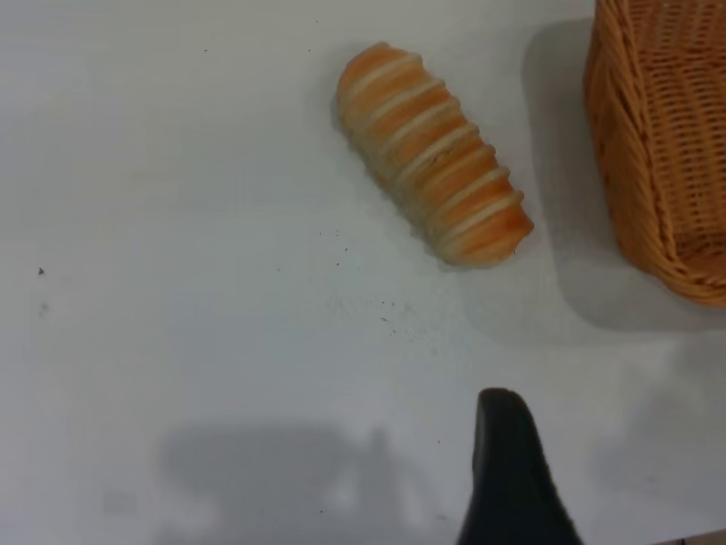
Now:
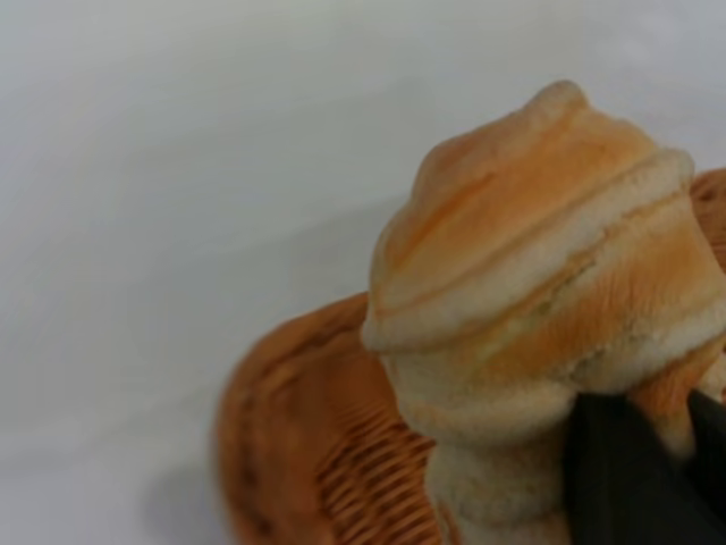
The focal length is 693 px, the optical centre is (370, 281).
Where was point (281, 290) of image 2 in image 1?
out of view
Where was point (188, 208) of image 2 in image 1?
out of view
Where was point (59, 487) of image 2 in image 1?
[438, 59]
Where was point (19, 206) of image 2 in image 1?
out of view
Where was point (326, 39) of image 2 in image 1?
out of view
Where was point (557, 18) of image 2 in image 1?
out of view
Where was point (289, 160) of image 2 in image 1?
out of view
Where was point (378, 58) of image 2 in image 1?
out of view
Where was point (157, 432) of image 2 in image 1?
[495, 44]
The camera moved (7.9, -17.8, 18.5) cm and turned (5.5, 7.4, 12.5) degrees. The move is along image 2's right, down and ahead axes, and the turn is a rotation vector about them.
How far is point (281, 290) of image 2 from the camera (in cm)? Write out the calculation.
Match in image 1: out of view, so can't triangulate
Depth ≈ 31.8 cm
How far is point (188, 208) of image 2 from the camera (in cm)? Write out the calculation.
Match in image 1: out of view, so can't triangulate
Depth ≈ 32.5 cm
